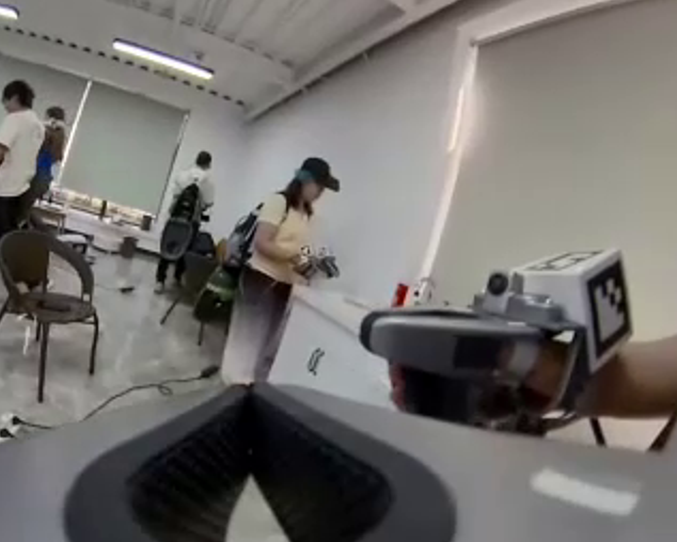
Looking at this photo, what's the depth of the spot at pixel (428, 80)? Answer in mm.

1933 mm

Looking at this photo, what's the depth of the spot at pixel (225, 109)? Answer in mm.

4120 mm

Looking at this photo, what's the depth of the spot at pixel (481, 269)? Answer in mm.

1640 mm

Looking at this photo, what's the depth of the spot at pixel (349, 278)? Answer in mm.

2263 mm

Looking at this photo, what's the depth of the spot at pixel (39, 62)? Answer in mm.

2598 mm

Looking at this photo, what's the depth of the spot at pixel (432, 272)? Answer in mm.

1875 mm

